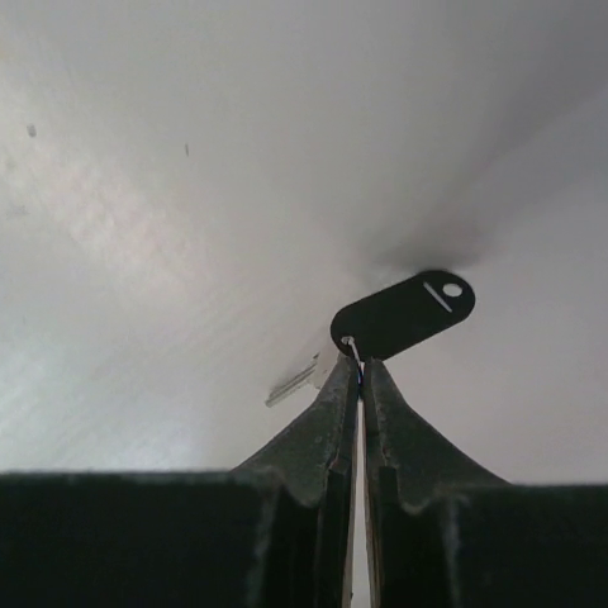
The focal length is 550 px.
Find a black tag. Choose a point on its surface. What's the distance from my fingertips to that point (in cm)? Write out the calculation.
Where the fingertips would meet: at (358, 367), depth ≈ 14.9 cm
Black tag: at (393, 319), depth ≈ 17.3 cm
Forward = object depth - fingertip depth = 17.3 - 14.9 = 2.4 cm
Right of the fingertips ≈ 1.1 cm
Down from the fingertips ≈ -1.2 cm
Total distance = √(forward² + right² + down²) = √(2.4² + 1.1² + (-1.2)²) = 2.9 cm
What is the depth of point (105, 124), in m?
0.135
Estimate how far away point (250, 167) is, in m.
0.147
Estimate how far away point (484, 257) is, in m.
0.178
